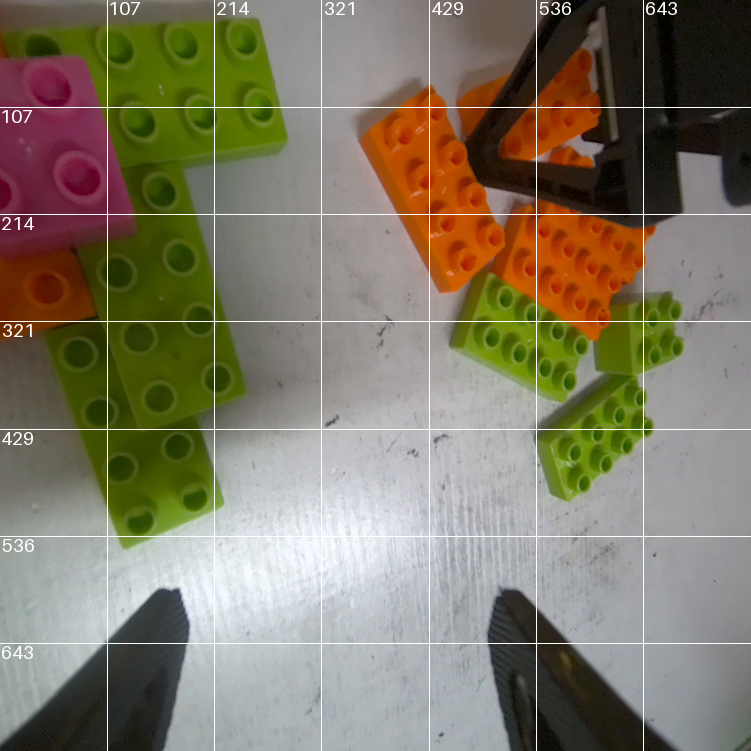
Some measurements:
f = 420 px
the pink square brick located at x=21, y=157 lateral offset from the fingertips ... left: 6 centimeters
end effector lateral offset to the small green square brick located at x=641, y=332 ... right: 14 centimeters
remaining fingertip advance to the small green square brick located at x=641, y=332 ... 12 centimeters
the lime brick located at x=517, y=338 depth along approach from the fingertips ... 10 centimeters
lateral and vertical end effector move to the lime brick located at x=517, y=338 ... right: 8 centimeters, up: 2 centimeters
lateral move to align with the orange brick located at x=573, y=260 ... right: 11 centimeters
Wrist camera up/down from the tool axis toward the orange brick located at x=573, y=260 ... up
